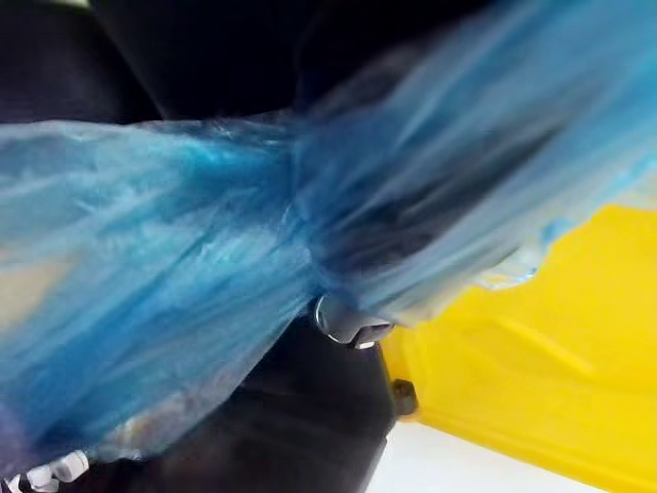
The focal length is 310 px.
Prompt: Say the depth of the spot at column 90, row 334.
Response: 6.6 centimeters

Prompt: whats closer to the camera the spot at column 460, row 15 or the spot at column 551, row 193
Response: the spot at column 460, row 15

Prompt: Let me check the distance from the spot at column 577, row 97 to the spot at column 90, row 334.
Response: 13.0 centimeters

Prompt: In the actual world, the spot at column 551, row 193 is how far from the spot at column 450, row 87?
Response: 4.9 centimeters

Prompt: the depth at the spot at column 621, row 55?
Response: 7.4 centimeters

